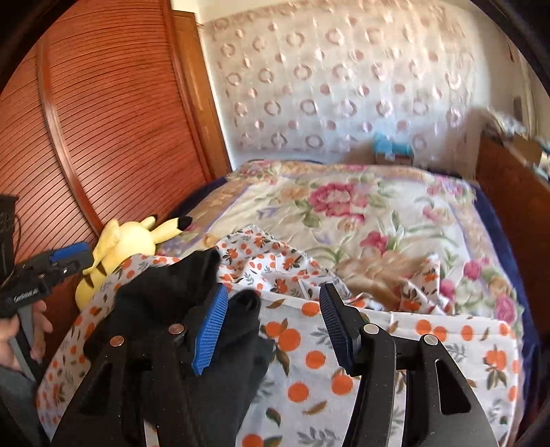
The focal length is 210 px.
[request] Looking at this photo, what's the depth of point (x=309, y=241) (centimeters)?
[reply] Estimated at 79.0 centimetres.
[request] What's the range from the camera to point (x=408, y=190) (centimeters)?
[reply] Roughly 90.9 centimetres.
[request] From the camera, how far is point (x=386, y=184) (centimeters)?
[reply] 98.0 centimetres, roughly.
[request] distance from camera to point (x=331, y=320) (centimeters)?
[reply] The camera is 9.5 centimetres from point (x=331, y=320).
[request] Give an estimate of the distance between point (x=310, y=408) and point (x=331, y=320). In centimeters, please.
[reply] Straight line: 20.9 centimetres.
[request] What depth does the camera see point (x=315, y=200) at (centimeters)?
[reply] Its depth is about 98.3 centimetres.
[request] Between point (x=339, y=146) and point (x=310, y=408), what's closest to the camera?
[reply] Point (x=310, y=408), I think.
